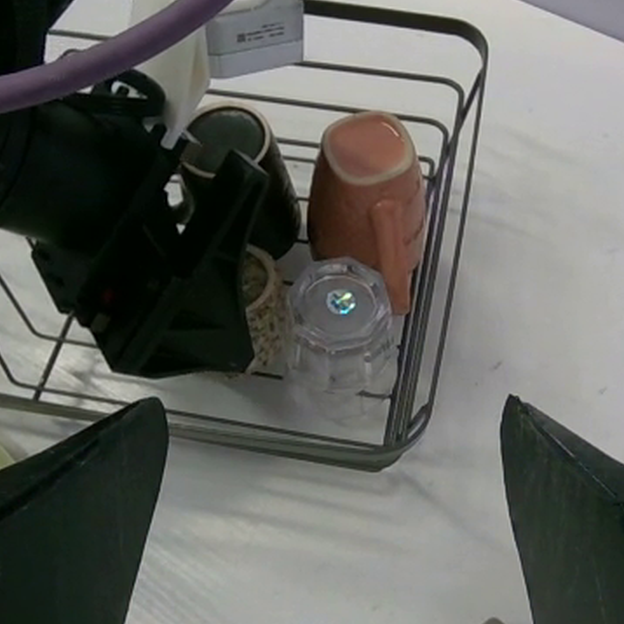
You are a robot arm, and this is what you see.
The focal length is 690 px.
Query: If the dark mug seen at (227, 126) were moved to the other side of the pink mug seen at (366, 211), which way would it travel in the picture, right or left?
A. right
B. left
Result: A. right
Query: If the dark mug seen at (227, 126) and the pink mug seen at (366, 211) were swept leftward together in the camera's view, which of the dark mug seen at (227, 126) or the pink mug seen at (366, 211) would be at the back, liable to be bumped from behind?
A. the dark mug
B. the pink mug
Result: B. the pink mug
